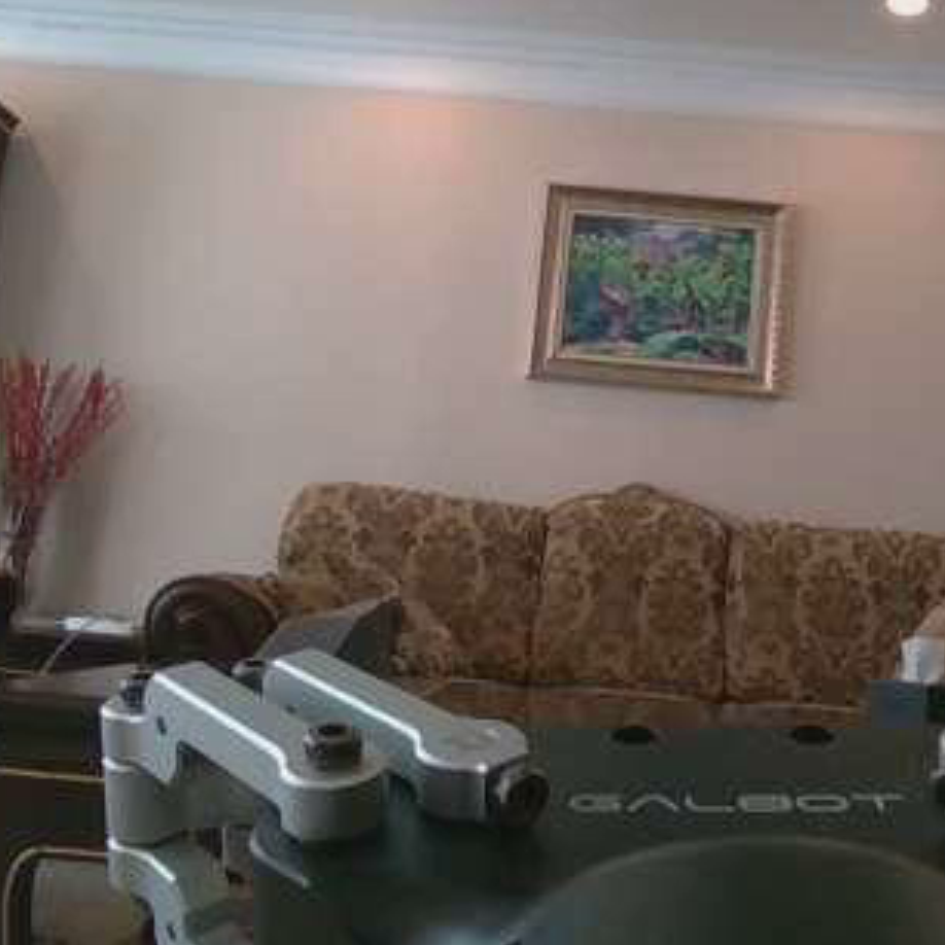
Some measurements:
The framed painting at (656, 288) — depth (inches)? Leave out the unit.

153.1

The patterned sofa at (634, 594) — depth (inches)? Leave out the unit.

133.3

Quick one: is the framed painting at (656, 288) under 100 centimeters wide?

Yes

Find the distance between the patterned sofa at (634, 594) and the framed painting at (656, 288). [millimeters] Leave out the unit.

1013

